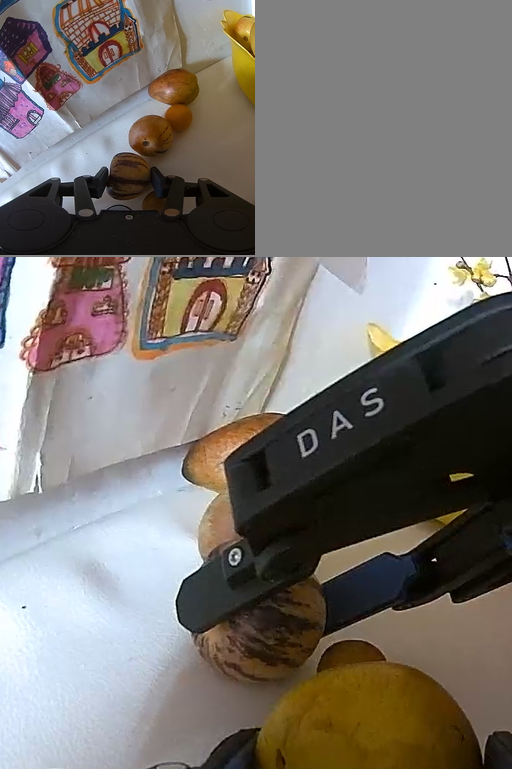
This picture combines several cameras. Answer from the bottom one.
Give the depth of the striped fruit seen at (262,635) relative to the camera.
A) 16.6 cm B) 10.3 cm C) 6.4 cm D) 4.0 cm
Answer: A
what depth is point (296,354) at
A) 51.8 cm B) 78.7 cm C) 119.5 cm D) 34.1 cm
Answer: D
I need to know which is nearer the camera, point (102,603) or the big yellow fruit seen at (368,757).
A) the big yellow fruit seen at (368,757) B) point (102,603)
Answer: A
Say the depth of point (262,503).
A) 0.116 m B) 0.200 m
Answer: A
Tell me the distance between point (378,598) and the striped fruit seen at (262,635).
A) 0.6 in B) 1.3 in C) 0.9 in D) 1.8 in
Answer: D
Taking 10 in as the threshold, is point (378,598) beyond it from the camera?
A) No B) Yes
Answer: A
